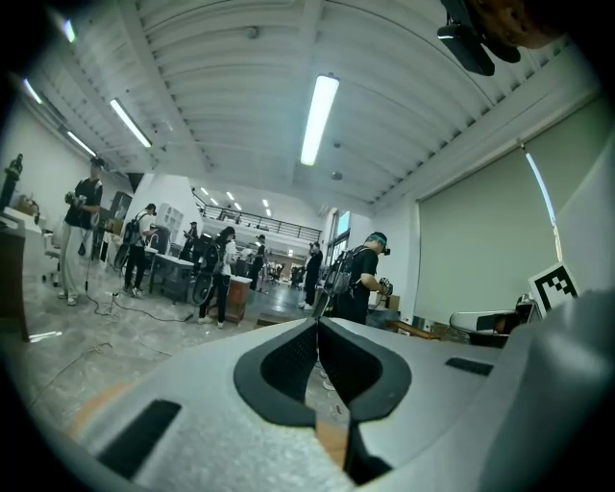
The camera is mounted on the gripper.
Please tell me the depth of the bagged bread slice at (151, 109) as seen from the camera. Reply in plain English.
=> I can't tell, because I don't see any bagged bread slice.
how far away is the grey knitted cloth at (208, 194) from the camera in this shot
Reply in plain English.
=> I can't tell, because I don't see any grey knitted cloth.
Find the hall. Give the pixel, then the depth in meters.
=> (216, 273), 1.82 metres
